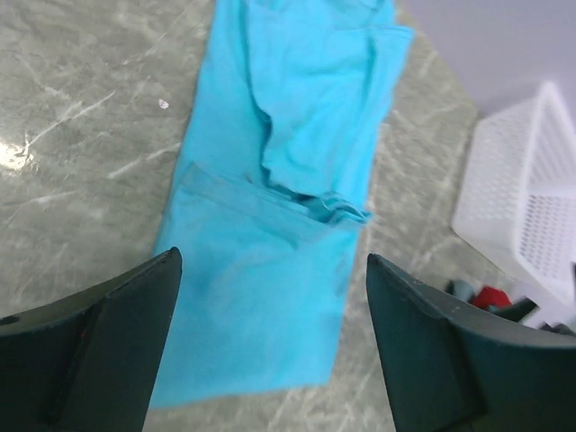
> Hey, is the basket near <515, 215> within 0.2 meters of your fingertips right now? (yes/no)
No.
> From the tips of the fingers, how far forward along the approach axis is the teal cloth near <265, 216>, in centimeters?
The remaining forward travel before the fingers are even with the teal cloth near <265, 216> is 11.8 centimeters.
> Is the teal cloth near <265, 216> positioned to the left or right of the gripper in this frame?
The side of the gripper that the teal cloth near <265, 216> is on is the left.
